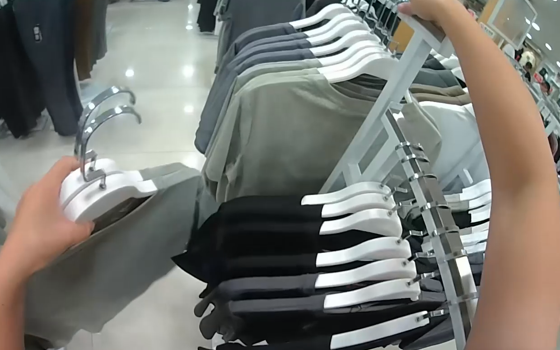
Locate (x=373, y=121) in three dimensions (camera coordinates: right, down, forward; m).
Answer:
(0.157, -0.090, 0.443)

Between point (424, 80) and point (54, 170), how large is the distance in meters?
0.795

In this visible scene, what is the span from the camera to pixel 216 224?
47.1 centimetres

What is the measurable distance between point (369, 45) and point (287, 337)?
0.660 meters

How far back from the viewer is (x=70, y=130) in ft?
5.477

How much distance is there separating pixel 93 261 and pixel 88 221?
140 millimetres

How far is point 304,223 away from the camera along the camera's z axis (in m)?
0.434

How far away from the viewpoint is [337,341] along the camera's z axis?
0.315m

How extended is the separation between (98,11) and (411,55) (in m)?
2.142

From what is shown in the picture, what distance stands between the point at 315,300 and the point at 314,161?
0.303m

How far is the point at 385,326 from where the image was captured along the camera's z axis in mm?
300

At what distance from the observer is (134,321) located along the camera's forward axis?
3.340 ft

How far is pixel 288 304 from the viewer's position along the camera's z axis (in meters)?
0.364

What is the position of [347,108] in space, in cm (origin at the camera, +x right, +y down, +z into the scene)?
(12.0, -11.6, 46.8)

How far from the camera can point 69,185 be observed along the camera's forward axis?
0.670 ft

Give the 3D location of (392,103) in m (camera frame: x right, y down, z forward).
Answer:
(0.174, -0.110, 0.393)

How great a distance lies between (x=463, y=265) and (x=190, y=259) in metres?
0.484

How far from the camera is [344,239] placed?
0.421 m
